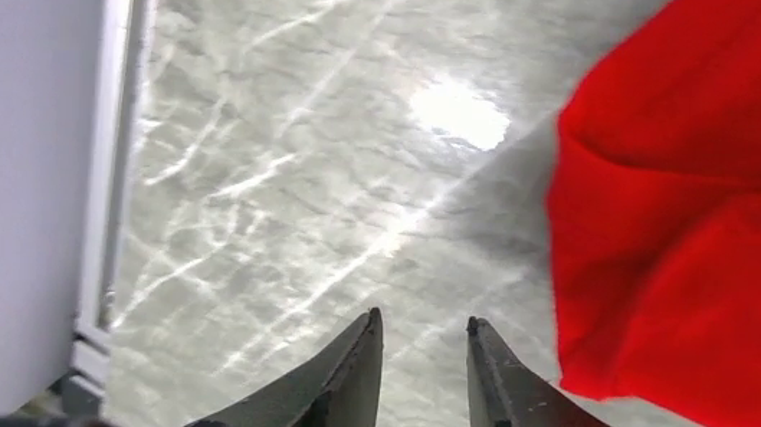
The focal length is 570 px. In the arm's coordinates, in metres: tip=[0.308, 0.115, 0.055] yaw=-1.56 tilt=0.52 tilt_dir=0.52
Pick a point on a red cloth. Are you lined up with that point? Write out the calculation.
Red cloth: pixel (728, 199)
Where the gripper would land: (467, 258)
Offset right in the picture ≈ 0.073 m
Offset up in the picture ≈ 0.033 m
Picture right, in the arm's axes = (cos(yaw), sin(yaw)) = (cos(-1.56), sin(-1.56)) = (0.011, -1.000)
Picture up, in the arm's axes = (-sin(yaw), cos(yaw)) = (1.000, 0.011)
Move = offset right × picture right + offset up × picture up = 0.073 × (0.011, -1.000) + 0.033 × (1.000, 0.011) = (0.034, -0.073) m
Goal = tip + move = (0.308, 0.115) + (0.034, -0.073) = (0.342, 0.042) m
Length of the move = √(0.034² + (-0.073)²) = 0.081 m
Lined up (within 0.02 m)? 0.081 ≥ 0.02, so no
